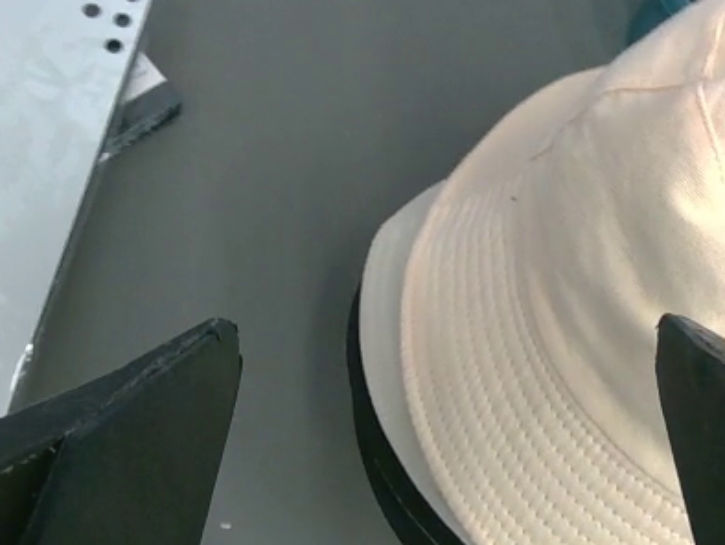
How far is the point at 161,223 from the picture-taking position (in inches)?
15.06

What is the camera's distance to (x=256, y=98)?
0.42 meters

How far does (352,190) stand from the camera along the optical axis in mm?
421

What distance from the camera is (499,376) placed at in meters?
0.25

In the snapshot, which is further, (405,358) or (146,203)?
(146,203)

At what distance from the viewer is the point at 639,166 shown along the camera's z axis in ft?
0.65

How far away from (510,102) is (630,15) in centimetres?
15.6

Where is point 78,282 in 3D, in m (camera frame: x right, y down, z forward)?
(-0.136, 0.004, 0.362)

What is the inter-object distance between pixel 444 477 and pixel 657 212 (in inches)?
4.63

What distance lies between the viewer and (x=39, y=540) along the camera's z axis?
0.274 ft

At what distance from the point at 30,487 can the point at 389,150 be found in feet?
1.22

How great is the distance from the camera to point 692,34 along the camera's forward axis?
21.2cm

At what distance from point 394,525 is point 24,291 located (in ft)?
0.64

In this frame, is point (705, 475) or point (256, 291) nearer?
point (705, 475)

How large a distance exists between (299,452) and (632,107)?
0.24 m

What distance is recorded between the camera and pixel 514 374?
0.25m

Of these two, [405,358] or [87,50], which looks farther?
[87,50]

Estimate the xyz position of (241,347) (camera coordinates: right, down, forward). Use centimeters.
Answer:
(-6.0, 3.7, 37.4)

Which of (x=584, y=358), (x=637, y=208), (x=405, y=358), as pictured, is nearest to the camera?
(x=637, y=208)

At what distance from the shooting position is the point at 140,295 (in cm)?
36.8

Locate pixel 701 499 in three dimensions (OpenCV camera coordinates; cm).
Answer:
(5.7, 3.9, 11.7)

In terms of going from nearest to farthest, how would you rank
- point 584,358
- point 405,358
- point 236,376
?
point 236,376 → point 584,358 → point 405,358

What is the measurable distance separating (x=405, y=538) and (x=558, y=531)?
0.06 metres
